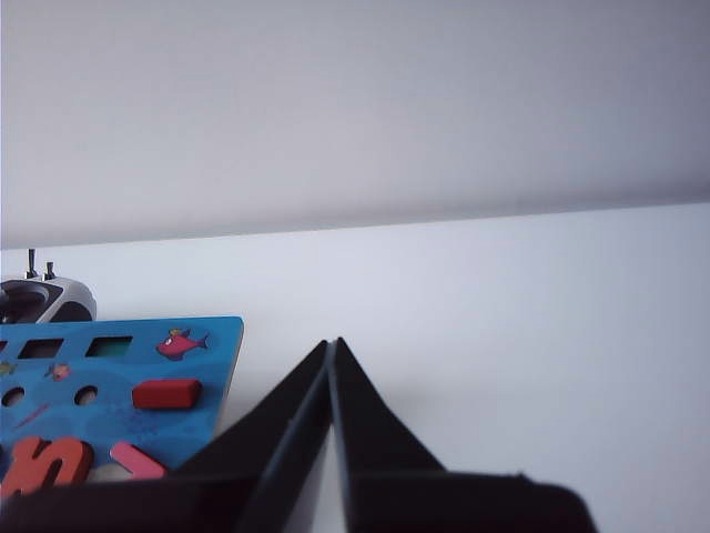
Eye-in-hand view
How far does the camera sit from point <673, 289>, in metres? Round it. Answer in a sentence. The camera sees point <673, 289> at a depth of 0.45 m.
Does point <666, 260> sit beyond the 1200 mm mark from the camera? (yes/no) no
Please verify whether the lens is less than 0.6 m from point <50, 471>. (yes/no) yes
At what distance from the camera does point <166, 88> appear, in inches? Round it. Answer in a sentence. From the viewpoint of this photo, point <166, 88> is 22 in away.
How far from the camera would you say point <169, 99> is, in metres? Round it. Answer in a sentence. The camera is separated from point <169, 99> by 0.56 m.
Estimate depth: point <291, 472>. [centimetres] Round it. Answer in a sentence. Relative to the camera, point <291, 472> sits at a depth of 8 cm.
